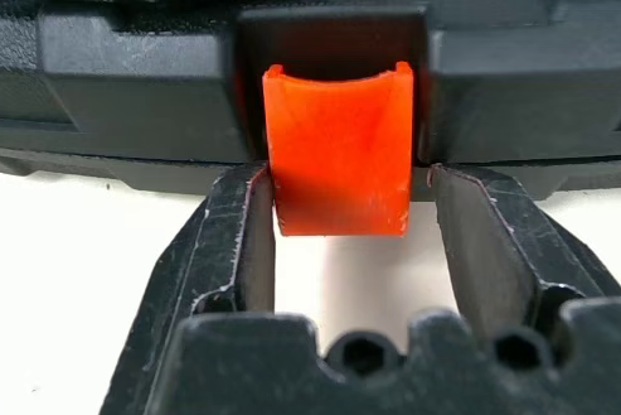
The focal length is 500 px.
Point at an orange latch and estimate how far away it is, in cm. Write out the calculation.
Location: (339, 135)
Edges: (270, 148), (411, 148)
Size in the image = 411 - 270 = 141 px
Real size ≈ 2.8 cm
Distance = focal length × real size / size in the image = 500 × 2.8 / 141 = 9.9 cm
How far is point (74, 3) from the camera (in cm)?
9.1
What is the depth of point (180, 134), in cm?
10.3
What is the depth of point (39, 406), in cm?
11.9
